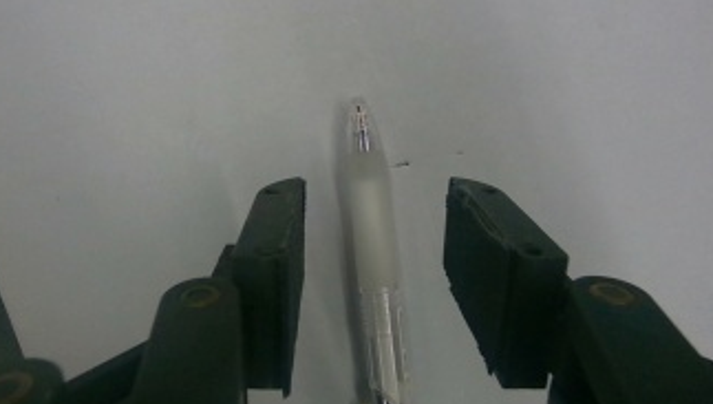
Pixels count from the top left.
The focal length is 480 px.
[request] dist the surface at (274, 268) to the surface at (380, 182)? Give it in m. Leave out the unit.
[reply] 0.081
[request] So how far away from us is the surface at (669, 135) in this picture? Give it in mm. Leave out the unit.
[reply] 168
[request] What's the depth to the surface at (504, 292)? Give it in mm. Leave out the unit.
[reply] 78
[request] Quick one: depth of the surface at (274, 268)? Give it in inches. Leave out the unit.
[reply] 2.9
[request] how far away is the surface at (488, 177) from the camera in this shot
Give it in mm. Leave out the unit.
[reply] 157
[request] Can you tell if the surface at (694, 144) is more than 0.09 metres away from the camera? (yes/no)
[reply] Yes
